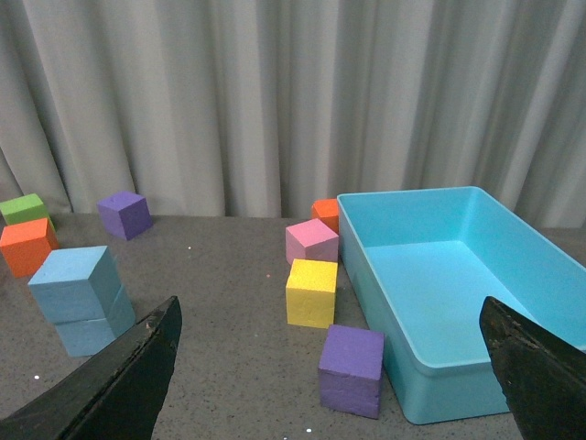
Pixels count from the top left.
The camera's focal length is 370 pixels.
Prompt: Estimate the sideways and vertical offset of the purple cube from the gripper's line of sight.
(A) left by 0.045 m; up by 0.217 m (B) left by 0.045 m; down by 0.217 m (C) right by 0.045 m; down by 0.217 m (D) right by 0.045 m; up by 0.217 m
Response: C

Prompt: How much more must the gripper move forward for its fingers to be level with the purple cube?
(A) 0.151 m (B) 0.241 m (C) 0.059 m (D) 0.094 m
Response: A

